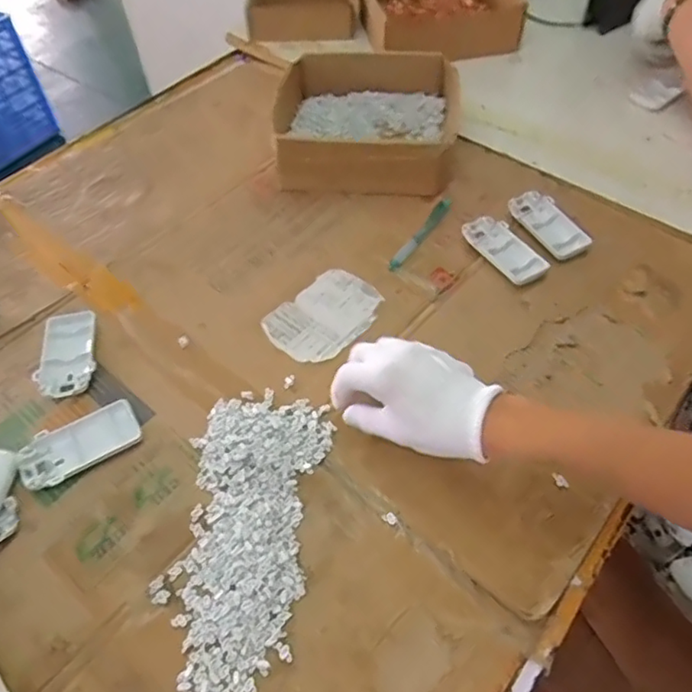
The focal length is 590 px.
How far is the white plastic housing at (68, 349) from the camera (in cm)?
56.3
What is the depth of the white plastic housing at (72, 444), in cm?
50.7
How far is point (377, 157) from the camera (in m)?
0.706
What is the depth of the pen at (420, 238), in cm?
65.3
